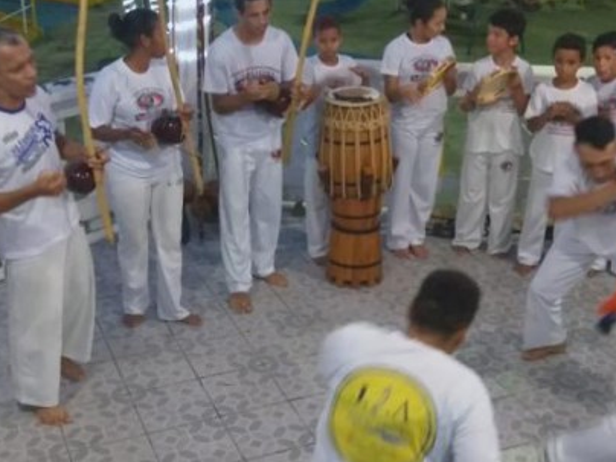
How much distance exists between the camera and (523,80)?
197 inches

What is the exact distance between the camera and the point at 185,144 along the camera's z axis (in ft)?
16.0

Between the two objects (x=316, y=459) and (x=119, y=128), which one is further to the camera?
(x=119, y=128)

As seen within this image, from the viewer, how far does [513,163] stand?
17.1 ft

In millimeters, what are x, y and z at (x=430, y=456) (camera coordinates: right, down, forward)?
(273, 501, 2184)

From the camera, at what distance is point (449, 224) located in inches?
223

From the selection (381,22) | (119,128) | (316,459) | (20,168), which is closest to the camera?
(316,459)

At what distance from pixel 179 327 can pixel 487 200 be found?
6.09 ft

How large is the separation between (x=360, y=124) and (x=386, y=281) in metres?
0.87

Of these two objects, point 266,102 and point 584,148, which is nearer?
point 584,148

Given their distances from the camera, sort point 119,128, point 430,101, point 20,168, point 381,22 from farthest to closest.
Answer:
point 381,22, point 430,101, point 119,128, point 20,168

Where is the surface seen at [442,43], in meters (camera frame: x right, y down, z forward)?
(0.69, -0.96, 5.00)

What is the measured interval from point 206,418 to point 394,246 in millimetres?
1869

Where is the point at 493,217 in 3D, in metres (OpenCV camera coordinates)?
(1.00, -0.07, 5.31)

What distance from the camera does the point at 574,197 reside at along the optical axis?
148 inches

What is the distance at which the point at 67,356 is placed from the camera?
160 inches

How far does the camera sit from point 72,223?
369cm

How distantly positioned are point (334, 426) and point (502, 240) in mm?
3331

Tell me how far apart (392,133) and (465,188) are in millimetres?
528

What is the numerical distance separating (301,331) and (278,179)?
2.49 ft

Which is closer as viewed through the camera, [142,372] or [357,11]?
[142,372]

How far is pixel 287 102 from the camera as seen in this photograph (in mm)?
4560

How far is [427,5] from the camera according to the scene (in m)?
4.89
